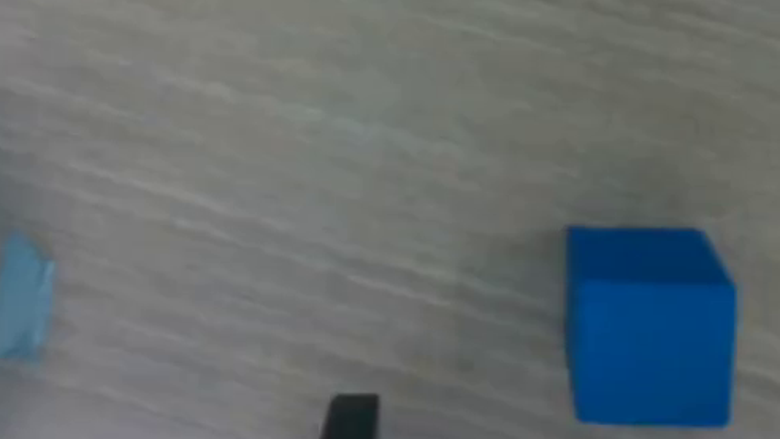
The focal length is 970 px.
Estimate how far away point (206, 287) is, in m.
0.186
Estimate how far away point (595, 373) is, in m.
0.160
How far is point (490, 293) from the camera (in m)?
0.185
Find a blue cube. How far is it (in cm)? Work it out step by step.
Position in the image: (650, 292)
Edges: (649, 423), (653, 228)
Size in pixels = √((653 - 649)² + (423 - 228)²) = 195 px
True size ≈ 3.4 cm
Depth = focal length · true size / size in pixels = 970 · 3.4 / 195 = 16.9 cm
